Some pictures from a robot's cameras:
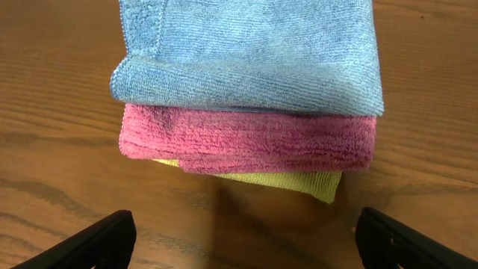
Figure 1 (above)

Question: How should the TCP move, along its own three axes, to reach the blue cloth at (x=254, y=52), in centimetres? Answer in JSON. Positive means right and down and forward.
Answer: {"right_cm": 0.8, "down_cm": -5.3, "forward_cm": 8.0}

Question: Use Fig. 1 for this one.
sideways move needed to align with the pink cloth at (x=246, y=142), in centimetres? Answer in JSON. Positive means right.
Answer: {"right_cm": 0.4}

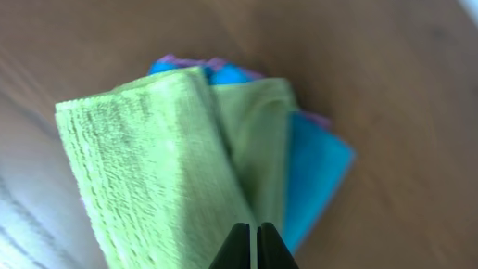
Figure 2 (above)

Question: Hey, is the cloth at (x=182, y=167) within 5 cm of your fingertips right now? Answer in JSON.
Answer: {"result": false}

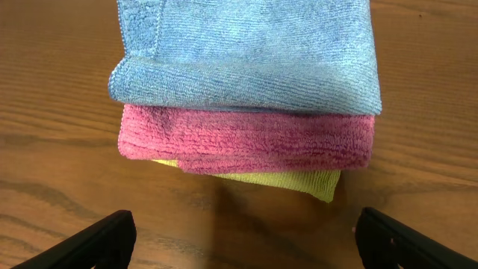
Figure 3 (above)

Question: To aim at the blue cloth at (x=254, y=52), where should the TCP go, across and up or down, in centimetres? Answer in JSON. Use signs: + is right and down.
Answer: {"right_cm": 0.8, "down_cm": -5.3}

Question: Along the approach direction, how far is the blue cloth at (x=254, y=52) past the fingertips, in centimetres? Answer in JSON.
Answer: {"result_cm": 8.0}

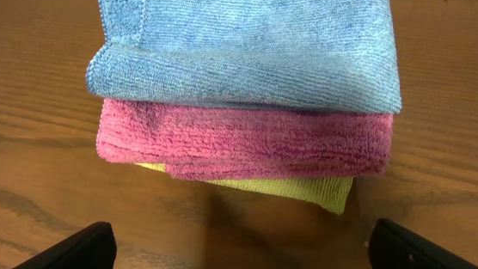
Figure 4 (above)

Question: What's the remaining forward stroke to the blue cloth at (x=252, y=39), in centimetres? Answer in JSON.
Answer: {"result_cm": 8.0}

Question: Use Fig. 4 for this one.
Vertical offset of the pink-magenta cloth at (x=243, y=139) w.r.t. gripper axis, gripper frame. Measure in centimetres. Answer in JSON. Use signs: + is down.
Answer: {"down_cm": -0.7}

